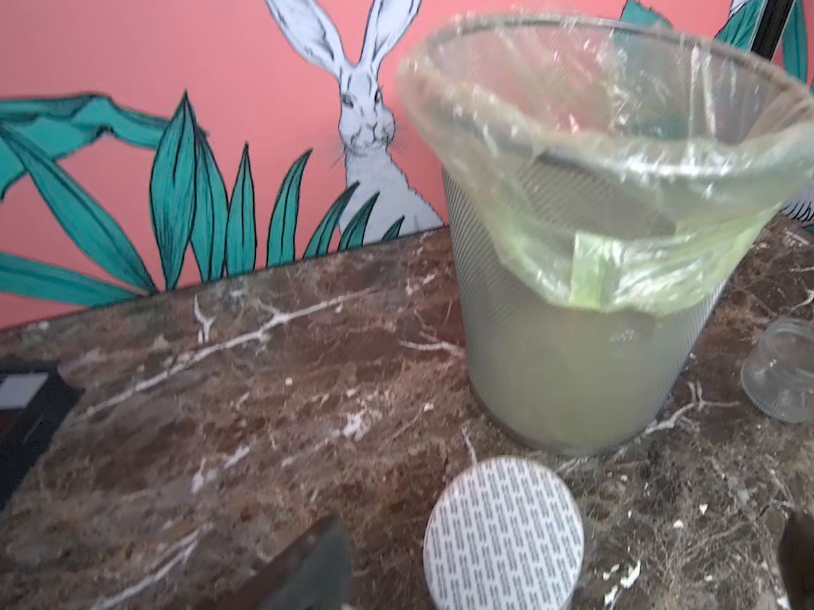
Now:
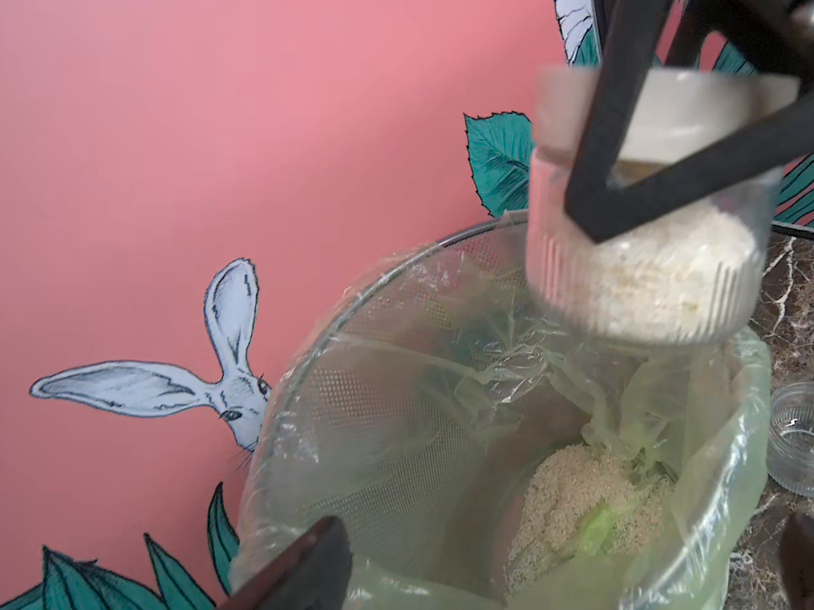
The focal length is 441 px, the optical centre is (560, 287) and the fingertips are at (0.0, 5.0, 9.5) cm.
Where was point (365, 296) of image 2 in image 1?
[525, 19]
